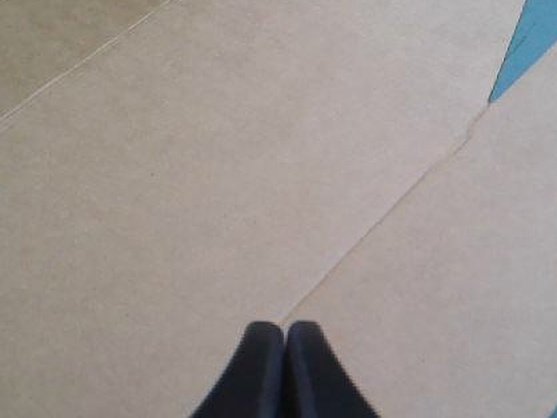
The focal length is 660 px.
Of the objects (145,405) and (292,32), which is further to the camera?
(292,32)

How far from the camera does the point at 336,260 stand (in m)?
0.285

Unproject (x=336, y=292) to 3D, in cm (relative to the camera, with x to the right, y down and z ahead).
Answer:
(2.4, 3.5, 27.7)

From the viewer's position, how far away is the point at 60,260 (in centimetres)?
28.9

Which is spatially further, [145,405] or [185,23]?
[185,23]

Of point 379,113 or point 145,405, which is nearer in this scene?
point 145,405

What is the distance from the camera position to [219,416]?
0.283 ft

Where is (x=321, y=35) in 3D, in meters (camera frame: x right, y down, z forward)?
(0.024, -0.095, 0.359)

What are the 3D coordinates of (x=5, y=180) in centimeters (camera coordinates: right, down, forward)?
(-12.9, -1.4, 31.3)

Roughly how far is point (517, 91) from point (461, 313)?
0.422 feet

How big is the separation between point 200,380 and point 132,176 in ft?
0.343

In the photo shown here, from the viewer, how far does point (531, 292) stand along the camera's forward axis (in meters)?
0.274

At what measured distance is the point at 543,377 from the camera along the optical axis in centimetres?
25.4

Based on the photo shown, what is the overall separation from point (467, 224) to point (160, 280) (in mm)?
136

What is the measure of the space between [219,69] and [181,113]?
0.113 ft

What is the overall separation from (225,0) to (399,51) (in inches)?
4.03

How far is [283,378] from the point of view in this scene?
0.099 metres

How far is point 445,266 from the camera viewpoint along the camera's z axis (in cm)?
28.2

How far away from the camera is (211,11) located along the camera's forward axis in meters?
0.368

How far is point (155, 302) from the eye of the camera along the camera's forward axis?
0.276 metres

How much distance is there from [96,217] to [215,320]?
0.075 m
